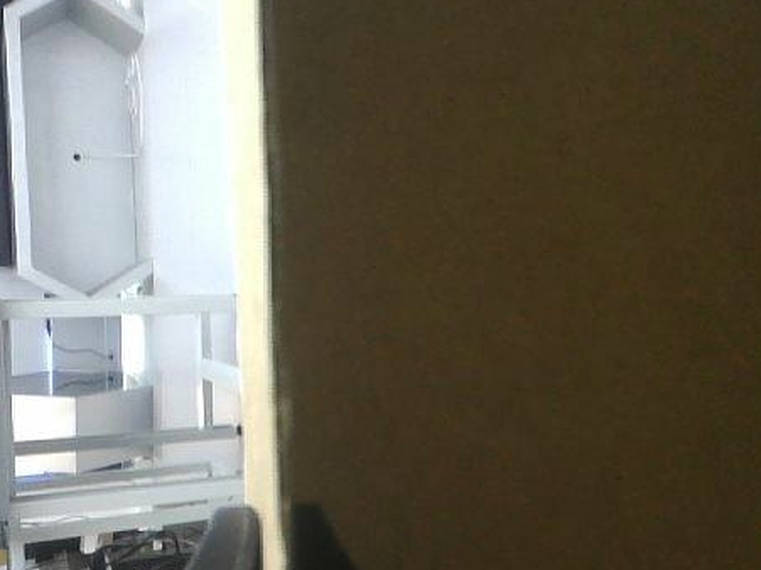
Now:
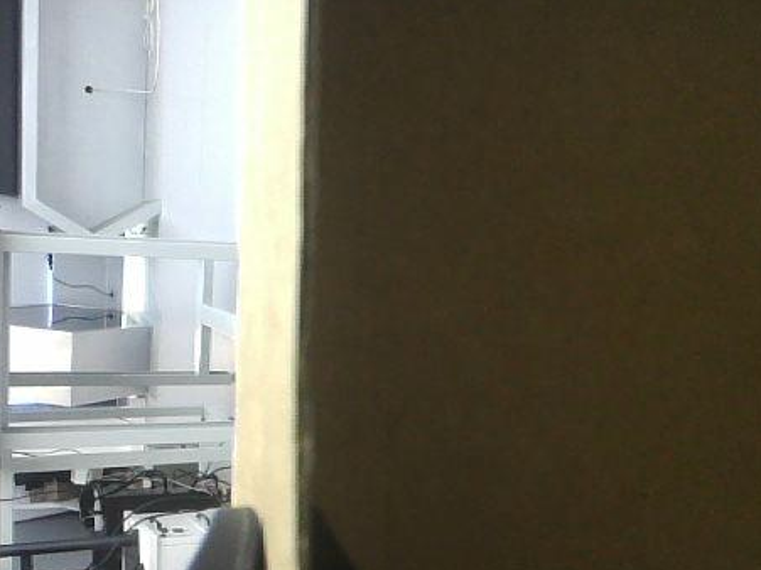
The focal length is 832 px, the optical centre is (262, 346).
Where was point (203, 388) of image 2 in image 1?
[208, 444]
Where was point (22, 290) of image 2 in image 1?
[23, 359]
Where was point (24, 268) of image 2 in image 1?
[23, 336]
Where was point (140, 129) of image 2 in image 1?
[130, 192]
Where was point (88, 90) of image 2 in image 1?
[76, 158]
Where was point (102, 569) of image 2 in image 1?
out of view
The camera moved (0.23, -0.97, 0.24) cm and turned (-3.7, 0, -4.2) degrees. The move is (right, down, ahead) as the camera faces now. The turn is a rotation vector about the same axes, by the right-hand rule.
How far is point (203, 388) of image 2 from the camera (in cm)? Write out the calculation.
In image 1: (208, 444)
Lens distortion: small
Without the rotation = (208, 444) rotated by (3.7, 0, 4.2) degrees = (203, 386)
Shift in y = 386 - 388 = -2 px, too small to triangulate
Estimated depth ≈ 330.3 cm
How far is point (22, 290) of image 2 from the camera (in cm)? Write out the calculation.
In image 1: (23, 359)
Lens distortion: small
Without the rotation = (23, 359) rotated by (3.7, 0, 4.2) degrees = (24, 288)
Shift in x = 24 - 22 = 2 px, too small to triangulate
Estimated depth ≈ 445.0 cm
